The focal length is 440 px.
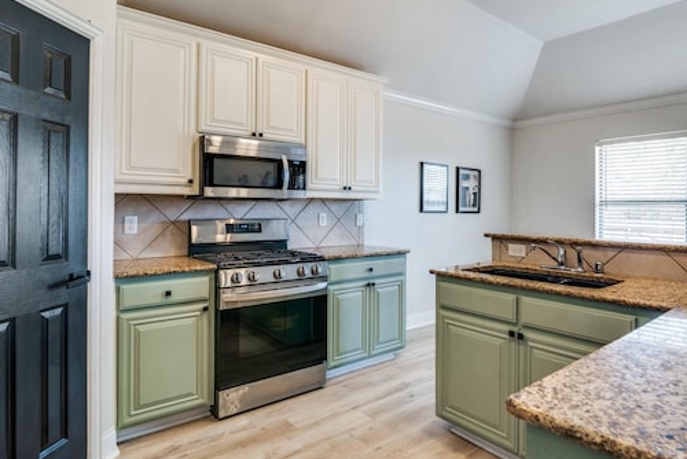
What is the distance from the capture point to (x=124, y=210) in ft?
9.52

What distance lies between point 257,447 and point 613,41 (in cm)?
446

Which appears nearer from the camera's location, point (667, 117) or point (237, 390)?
point (237, 390)

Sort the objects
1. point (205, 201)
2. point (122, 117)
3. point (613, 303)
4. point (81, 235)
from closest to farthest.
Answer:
point (613, 303), point (81, 235), point (122, 117), point (205, 201)

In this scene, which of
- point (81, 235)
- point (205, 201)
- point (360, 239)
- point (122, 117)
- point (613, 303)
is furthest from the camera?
point (360, 239)

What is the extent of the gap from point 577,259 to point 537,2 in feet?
7.58

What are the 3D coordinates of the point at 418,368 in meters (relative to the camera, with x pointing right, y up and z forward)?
(0.59, -1.08, 3.42)

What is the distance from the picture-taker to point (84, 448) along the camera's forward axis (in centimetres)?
218

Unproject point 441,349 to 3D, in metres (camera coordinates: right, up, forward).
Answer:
(0.55, -0.66, 2.40)

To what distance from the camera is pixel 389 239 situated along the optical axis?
14.1 feet

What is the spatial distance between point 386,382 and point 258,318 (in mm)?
1072

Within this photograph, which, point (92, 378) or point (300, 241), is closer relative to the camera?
point (92, 378)

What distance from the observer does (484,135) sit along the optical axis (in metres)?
5.22

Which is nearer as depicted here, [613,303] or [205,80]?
[613,303]

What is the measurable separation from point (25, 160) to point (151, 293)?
91 centimetres

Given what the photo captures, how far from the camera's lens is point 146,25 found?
8.53 ft

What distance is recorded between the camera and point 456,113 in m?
4.84

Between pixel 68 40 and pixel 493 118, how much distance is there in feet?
14.9

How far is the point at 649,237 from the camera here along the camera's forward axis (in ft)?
14.5

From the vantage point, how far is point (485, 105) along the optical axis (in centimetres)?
495

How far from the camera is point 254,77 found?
301 centimetres

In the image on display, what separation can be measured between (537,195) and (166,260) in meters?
4.39

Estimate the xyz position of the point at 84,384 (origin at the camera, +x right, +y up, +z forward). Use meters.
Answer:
(-1.18, -0.71, 2.16)
